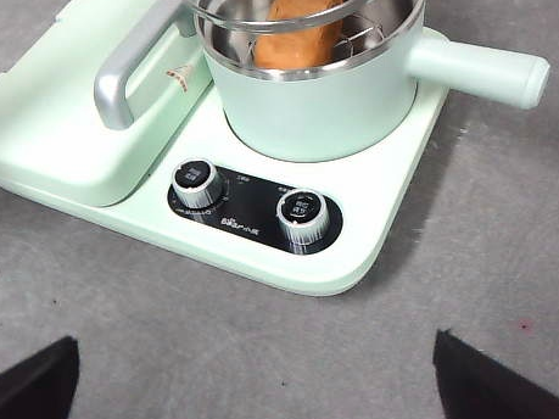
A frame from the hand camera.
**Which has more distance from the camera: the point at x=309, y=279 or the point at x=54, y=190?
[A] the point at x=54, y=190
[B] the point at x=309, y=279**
A

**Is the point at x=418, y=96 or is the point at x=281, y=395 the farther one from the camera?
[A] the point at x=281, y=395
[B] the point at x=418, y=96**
B

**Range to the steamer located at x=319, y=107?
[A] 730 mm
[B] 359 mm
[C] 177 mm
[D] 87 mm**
B

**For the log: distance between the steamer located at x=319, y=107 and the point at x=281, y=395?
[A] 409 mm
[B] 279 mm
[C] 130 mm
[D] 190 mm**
D

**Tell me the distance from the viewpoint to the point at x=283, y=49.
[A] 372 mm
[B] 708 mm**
A

